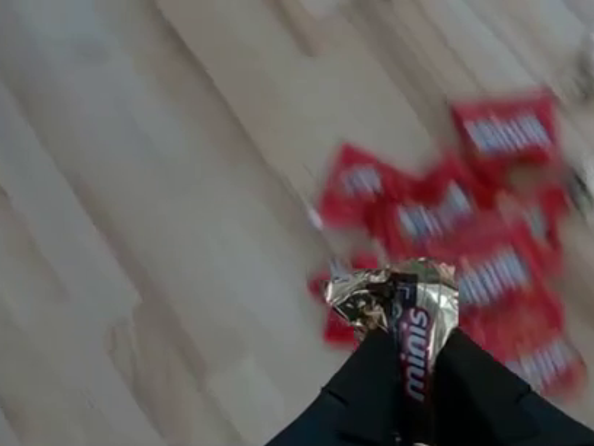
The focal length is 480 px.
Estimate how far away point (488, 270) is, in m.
0.317
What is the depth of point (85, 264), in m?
0.364
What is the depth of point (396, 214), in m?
0.327
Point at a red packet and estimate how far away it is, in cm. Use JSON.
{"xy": [364, 182], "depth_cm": 33.0}
